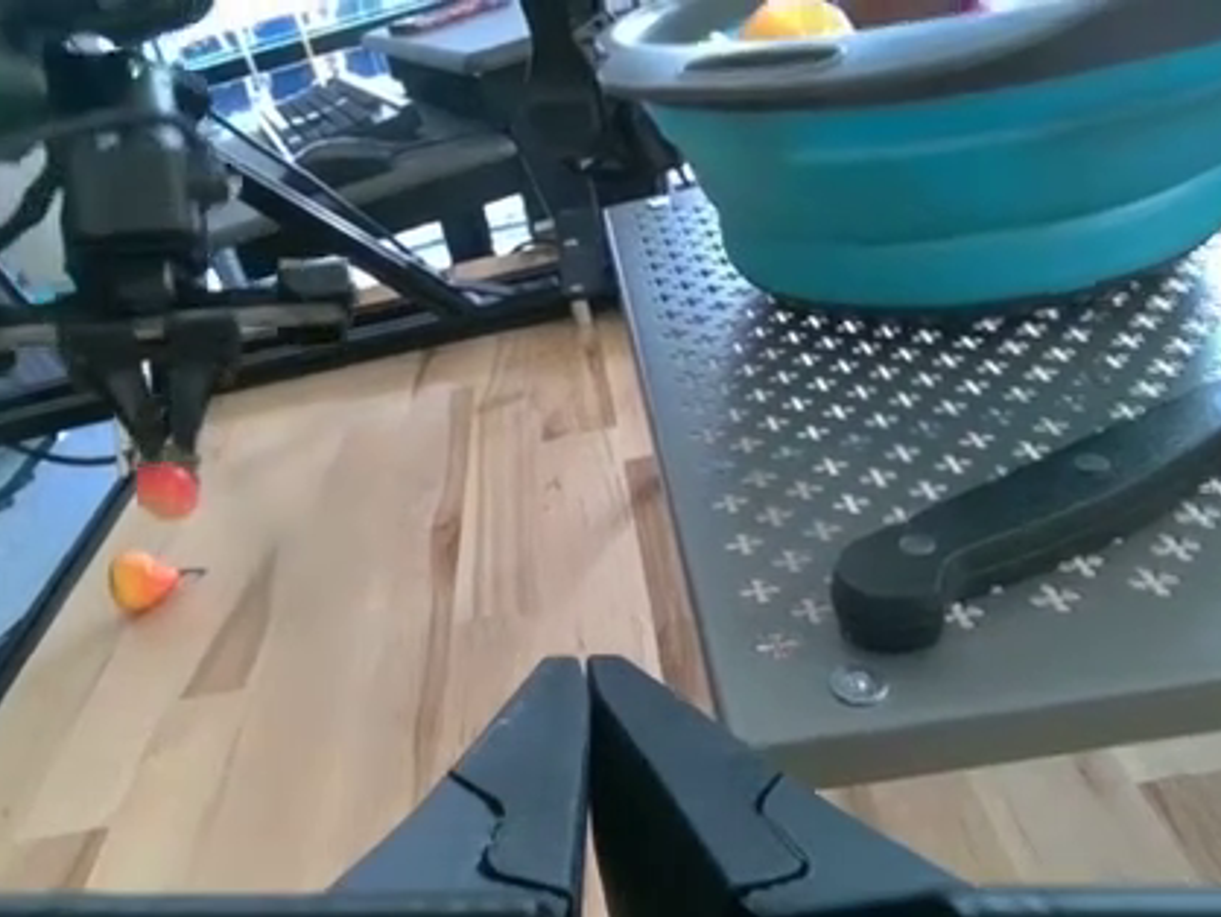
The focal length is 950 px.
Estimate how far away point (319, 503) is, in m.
0.54
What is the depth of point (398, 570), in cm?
46.3
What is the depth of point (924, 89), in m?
0.18
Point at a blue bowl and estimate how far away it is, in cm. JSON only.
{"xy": [939, 194], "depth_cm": 21.1}
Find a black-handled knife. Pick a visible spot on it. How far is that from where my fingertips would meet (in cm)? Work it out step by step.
Where the fingertips would meet: at (598, 688), depth: about 10.9 cm
Black-handled knife: at (1088, 495), depth: about 16.3 cm
Ahead = object depth - fingertip depth = 16.3 - 10.9 = 5.4 cm
Right of the fingertips: about 9.0 cm
Down from the fingertips: about -2.4 cm
Distance = sqrt(ahead^2 + right^2 + down^2) = sqrt(5.4^2 + 9.0^2 + (-2.4)^2) = 10.8 cm
